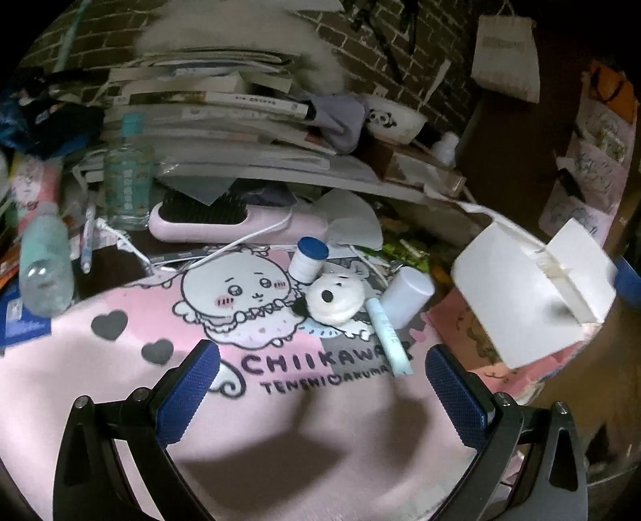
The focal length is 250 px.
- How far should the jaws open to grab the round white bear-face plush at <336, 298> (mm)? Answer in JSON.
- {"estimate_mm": 51}
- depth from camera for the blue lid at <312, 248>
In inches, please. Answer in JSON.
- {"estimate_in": 8.7}
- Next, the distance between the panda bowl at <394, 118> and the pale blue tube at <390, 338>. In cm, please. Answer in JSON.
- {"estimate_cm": 29.2}
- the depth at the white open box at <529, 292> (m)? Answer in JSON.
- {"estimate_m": 0.142}
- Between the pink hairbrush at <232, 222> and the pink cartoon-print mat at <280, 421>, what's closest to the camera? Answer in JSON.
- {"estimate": "pink cartoon-print mat"}
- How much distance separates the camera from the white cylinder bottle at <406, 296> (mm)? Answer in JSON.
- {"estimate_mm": 212}
